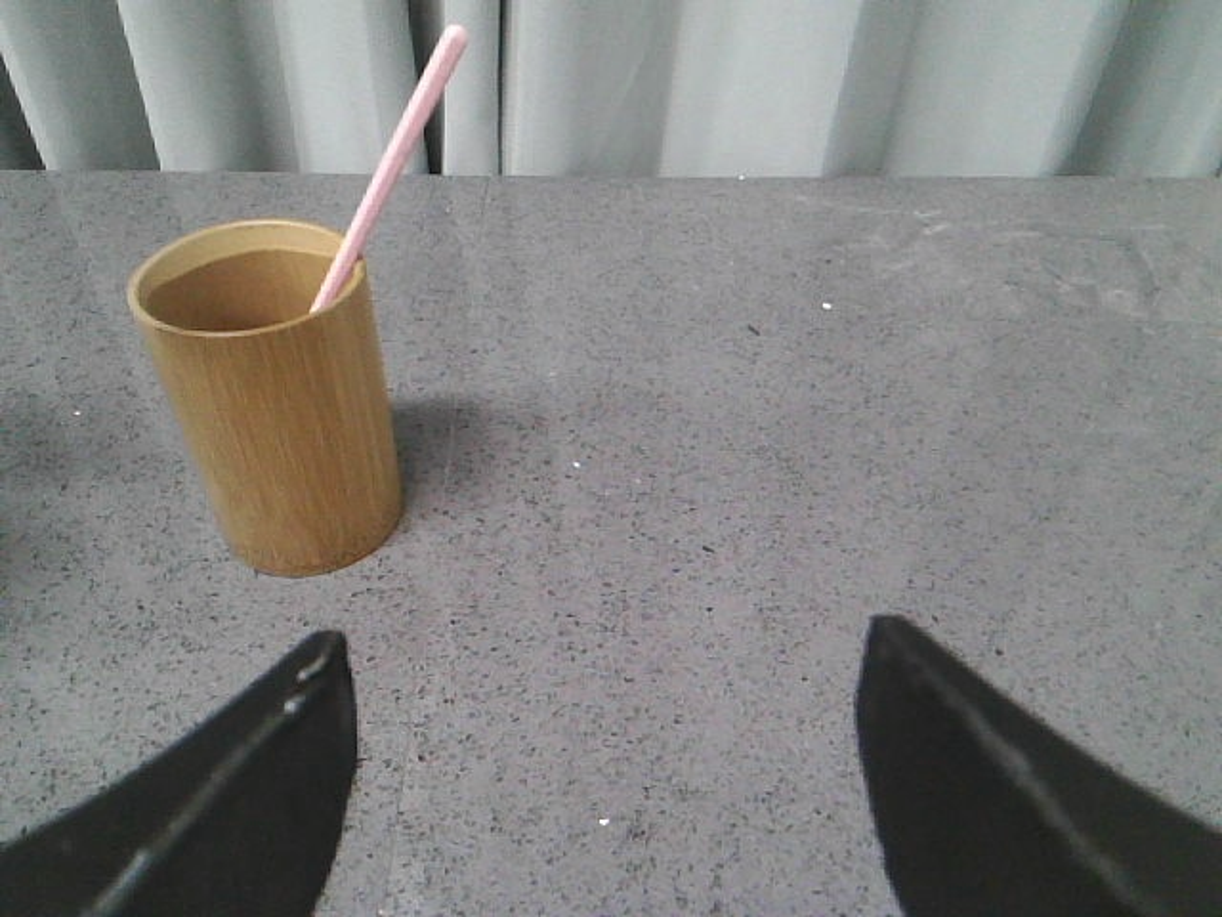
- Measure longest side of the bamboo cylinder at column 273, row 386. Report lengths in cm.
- 14.6 cm
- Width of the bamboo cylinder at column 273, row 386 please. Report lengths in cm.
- 7.8 cm
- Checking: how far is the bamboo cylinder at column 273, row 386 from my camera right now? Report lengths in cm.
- 33.3 cm
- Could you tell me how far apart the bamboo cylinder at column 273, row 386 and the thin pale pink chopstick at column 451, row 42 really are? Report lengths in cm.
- 13.2 cm
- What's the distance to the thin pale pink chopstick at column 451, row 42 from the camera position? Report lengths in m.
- 0.311 m
